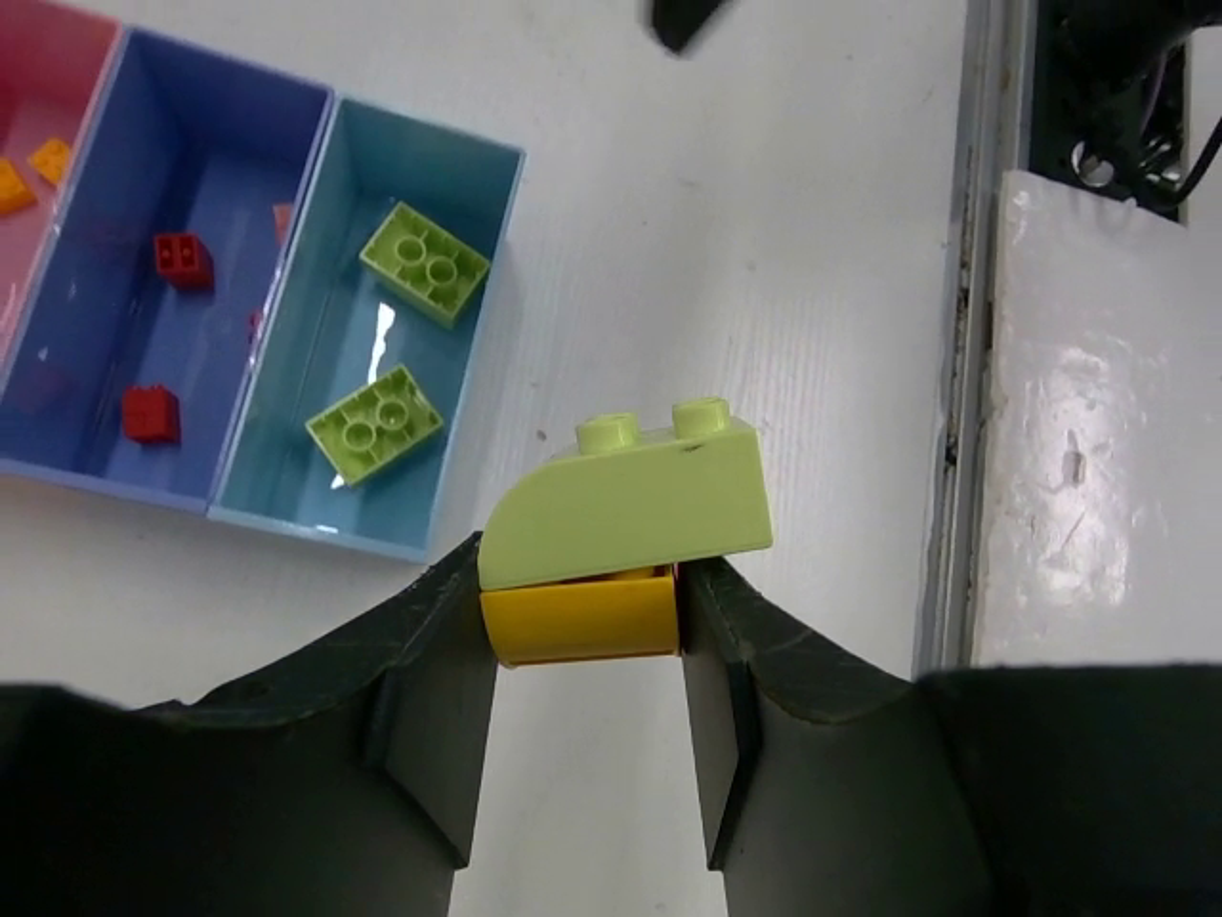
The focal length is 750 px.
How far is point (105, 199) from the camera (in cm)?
27.4
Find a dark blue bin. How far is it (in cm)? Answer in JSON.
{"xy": [205, 138], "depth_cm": 32.7}
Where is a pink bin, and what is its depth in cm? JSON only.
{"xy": [58, 46], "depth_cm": 28.5}
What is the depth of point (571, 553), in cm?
11.7
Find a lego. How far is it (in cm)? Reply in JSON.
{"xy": [417, 258], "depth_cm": 33.3}
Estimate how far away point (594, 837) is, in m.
0.33
